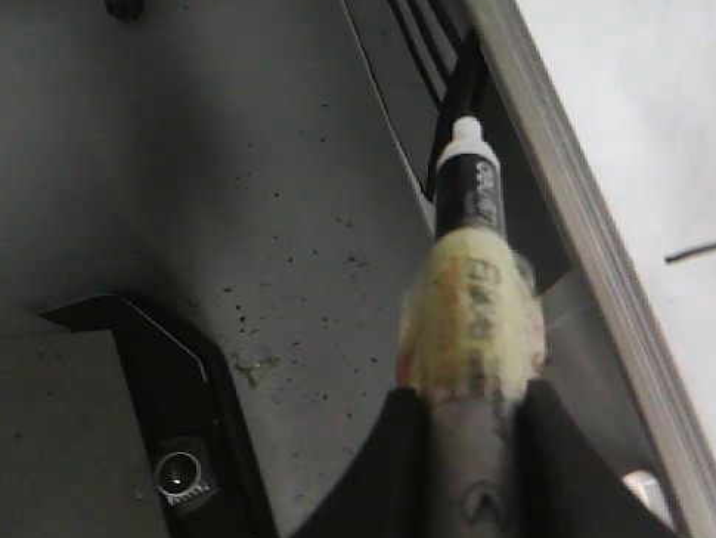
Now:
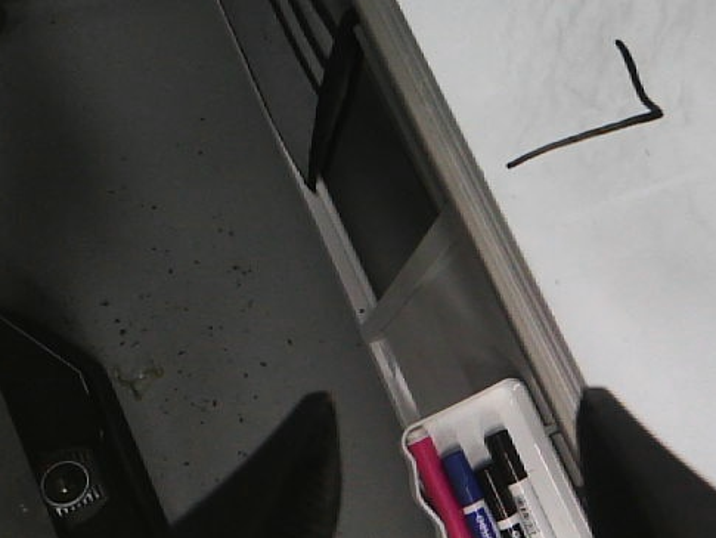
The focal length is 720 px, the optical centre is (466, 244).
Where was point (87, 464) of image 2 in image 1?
[199, 455]
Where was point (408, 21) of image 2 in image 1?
[544, 65]
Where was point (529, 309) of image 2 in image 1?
[682, 444]
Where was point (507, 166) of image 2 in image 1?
[665, 260]
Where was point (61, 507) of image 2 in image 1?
[173, 497]
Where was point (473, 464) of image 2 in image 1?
out of view
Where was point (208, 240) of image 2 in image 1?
[326, 230]
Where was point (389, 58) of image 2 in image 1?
[518, 110]
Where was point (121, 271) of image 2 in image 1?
[243, 258]
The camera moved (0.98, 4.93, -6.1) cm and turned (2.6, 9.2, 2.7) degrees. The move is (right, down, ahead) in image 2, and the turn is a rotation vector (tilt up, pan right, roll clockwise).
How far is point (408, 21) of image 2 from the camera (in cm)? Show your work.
Same point in image 1: (544, 65)
Lens distortion: small
Without the rotation = (544, 65) rotated by (-2.6, -9.2, -2.7) degrees = (420, 99)
Parallax in y = 99 − 21 = 78 px
Pixels from centre = 99 − 244 = -145 px
Depth = (focal length × move down − pixels from centre × move ahead) ÷ parallax = (720 × 4.93 − (-145) × (-6.1)) ÷ 78 = (3549.6 − 884.5) ÷ 78 = 2665.1 ÷ 78 = 34.2 cm
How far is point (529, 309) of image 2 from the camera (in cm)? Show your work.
Same point in image 1: (682, 444)
Lens distortion: small
Without the rotation = (682, 444) rotated by (-2.6, -9.2, -2.7) degrees = (572, 464)
Parallax in y = 464 − 309 = 155 px
Pixels from centre = 464 − 244 = 220 px
Depth = (focal length × move down − pixels from centre × move ahead) ÷ parallax = (720 × 4.93 − 220 × (-6.1)) ÷ 155 = (3549.6 − (-1342)) ÷ 155 = 4891.6 ÷ 155 = 31.6 cm
